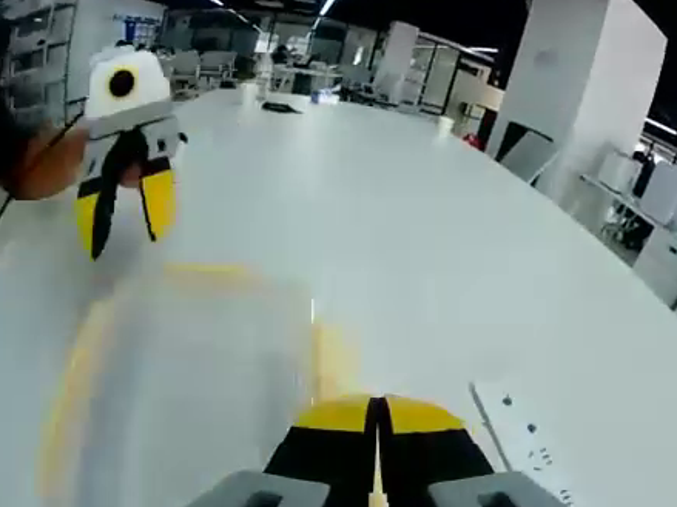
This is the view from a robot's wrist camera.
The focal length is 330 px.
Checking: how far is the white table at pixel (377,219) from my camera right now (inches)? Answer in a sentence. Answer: From the lens, the white table at pixel (377,219) is about 19.2 in away.
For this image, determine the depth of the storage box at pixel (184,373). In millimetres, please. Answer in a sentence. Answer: The distance from the camera to the storage box at pixel (184,373) is 218 mm.
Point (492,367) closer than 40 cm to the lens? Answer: yes
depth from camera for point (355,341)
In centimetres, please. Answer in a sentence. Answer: The depth of point (355,341) is 27.9 cm.
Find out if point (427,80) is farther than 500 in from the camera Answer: no
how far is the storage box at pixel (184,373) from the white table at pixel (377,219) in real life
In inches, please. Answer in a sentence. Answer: Going straight from the white table at pixel (377,219) to the storage box at pixel (184,373) covers 13.9 in.
